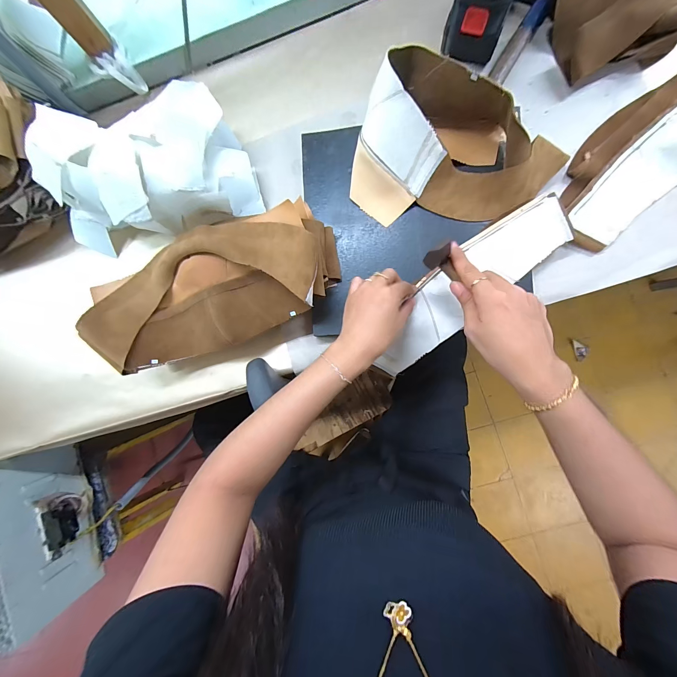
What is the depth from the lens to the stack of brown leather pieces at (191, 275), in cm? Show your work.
Opposite edges: (91, 348), (331, 228)
Physical size across the view ≈ 36.7 cm
Apparent size = √((331 - 91)² + (348 - 228)²) = 268 px
Focal length ≈ 300 px
Distance from the camera = focal length × physical size / apparent size = 300 × 36.7 / 268 = 41.1 cm
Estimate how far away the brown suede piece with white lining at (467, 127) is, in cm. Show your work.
Opposite edges: (353, 157), (569, 157)
Physical size across the view ≈ 27.2 cm
Apparent size = 569 - 353 = 216 px
Distance from the camera = focal length × physical size / apparent size = 300 × 27.2 / 216 = 37.8 cm
